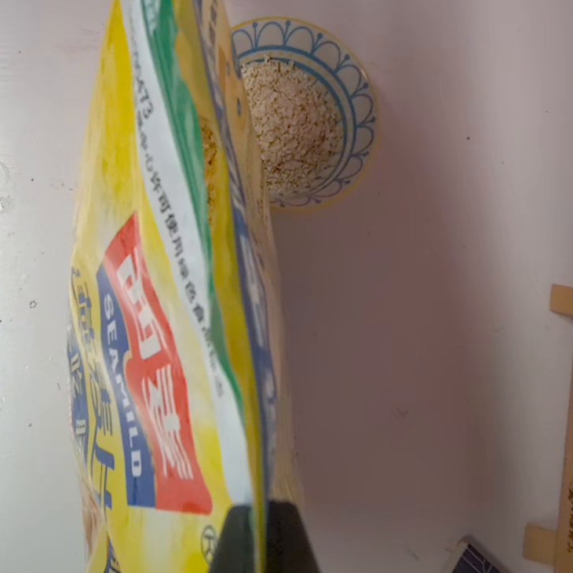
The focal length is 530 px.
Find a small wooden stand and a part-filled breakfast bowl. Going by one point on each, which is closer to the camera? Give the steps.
Small wooden stand: pixel (566, 549), depth ≈ 30.4 cm
Part-filled breakfast bowl: pixel (304, 78), depth ≈ 35.4 cm
Depths: 30.4 < 35.4
Closer to the camera: small wooden stand
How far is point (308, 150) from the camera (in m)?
0.354
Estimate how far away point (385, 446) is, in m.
0.349
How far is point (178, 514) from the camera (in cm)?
12.4
